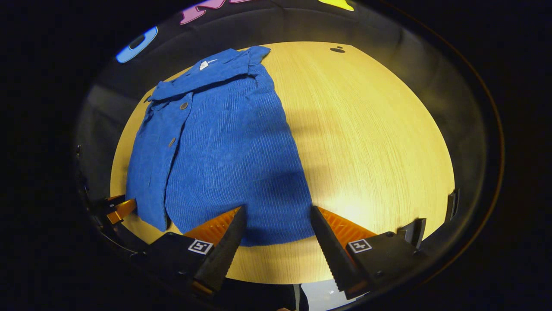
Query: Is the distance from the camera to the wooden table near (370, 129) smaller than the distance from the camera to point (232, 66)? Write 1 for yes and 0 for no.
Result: 1
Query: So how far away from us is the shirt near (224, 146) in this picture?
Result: 18.4 centimeters
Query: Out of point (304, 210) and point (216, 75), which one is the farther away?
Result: point (216, 75)
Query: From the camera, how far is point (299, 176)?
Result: 15.7 centimeters
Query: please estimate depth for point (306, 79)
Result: 23.1 centimeters
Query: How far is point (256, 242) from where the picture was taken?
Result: 13.5 centimeters
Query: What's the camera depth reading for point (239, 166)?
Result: 16.6 centimeters
